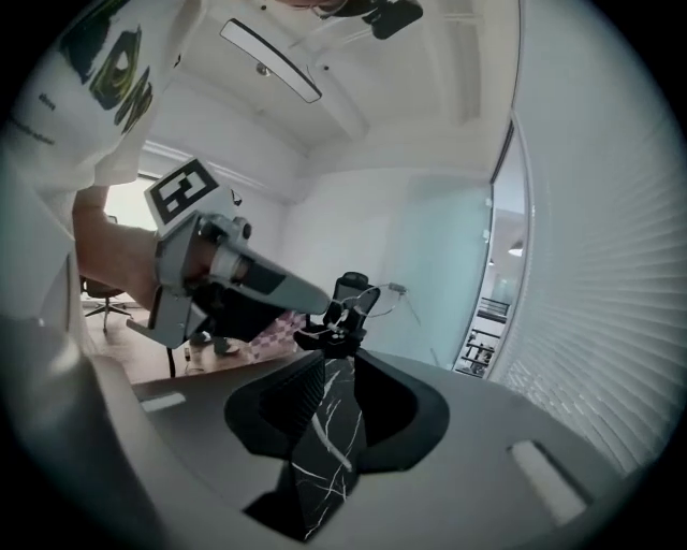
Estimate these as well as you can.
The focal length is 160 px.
The camera sees point (462, 169) at a depth of 4.6 feet.
The z-distance from the camera to point (331, 252) is 7.5 feet.
Seen from the camera, point (334, 256) lies at a depth of 7.4 feet.
The camera's distance to point (432, 145) comes out to 5.2 feet.
From the viewpoint of this photo, point (462, 268) is 4.7 feet away.
The actual distance between point (432, 145) and point (334, 256) is close to 6.4 feet.
